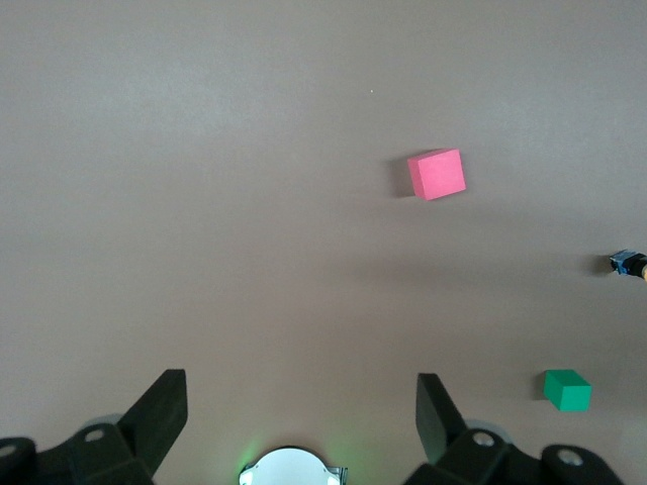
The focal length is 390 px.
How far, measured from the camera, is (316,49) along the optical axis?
1.837 feet

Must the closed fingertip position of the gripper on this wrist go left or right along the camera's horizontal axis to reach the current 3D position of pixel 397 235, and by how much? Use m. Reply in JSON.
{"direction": "right", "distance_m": 0.125}

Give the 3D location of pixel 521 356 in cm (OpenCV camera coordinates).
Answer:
(34.7, 19.5, 69.4)

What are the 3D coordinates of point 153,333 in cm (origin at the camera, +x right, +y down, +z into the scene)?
(-29.5, 14.8, 66.3)

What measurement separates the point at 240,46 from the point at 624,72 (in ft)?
1.866

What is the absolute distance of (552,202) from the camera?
2.057 ft

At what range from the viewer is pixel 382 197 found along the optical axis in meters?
0.617

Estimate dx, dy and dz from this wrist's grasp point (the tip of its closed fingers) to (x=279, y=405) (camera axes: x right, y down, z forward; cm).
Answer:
(-7.5, 22.4, 54.0)

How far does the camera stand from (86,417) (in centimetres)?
70.0

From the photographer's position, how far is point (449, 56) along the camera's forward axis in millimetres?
568

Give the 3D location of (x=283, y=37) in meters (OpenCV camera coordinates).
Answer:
(-0.061, -0.298, 0.555)

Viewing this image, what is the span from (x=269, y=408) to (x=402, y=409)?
0.798ft

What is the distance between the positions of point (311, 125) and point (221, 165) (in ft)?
0.489

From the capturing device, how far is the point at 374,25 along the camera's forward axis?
55.5 cm

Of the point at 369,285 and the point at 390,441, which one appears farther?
the point at 390,441

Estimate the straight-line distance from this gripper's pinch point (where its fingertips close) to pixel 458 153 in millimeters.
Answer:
468

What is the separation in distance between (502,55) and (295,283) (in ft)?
1.534

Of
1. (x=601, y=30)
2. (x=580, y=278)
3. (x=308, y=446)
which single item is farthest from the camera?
(x=308, y=446)

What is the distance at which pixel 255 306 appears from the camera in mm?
656

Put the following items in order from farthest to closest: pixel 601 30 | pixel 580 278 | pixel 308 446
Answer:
1. pixel 308 446
2. pixel 580 278
3. pixel 601 30

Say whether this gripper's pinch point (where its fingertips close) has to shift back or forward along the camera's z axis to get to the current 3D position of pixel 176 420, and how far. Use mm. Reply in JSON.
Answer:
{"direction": "back", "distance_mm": 22}

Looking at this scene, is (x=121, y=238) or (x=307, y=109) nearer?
(x=307, y=109)

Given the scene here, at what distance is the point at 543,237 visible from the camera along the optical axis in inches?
25.24

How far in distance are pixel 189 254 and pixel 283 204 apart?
173mm

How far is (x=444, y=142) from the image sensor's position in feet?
1.964

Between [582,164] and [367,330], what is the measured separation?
17.19 inches

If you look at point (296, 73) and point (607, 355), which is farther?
point (607, 355)
